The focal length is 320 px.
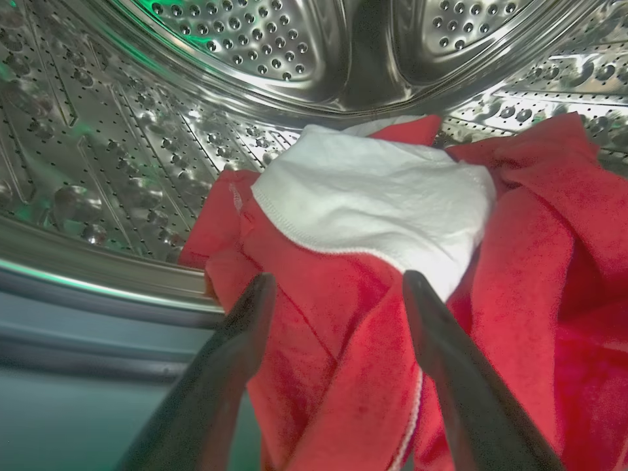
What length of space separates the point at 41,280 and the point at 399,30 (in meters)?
0.335

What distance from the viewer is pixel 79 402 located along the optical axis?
11.5cm

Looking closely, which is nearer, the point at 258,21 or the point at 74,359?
the point at 74,359

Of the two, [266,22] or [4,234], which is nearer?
[4,234]

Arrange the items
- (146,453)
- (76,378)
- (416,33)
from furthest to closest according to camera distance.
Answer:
(416,33) → (76,378) → (146,453)

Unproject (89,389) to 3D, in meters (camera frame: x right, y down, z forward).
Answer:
(-0.084, 0.058, 0.119)

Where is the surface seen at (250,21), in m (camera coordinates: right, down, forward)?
(-0.061, -0.207, 0.317)

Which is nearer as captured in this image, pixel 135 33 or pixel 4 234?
pixel 4 234

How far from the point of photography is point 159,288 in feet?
0.501

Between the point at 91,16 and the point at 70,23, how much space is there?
0.019m

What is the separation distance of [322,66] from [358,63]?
37 mm

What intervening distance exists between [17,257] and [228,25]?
0.940ft

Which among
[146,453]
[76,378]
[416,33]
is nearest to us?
[146,453]

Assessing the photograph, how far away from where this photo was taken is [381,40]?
0.310 meters

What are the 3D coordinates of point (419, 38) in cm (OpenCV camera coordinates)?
(10.4, -19.3, 30.8)

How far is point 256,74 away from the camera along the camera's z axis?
35.0cm

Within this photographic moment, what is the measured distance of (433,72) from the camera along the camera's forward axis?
0.328 m

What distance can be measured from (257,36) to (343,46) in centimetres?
8.6

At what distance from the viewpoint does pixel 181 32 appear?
0.329m

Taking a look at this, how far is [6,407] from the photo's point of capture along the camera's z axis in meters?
0.103

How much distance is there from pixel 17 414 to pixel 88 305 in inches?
1.75

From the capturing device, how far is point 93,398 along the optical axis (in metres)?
0.118

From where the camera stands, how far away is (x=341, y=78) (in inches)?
13.58
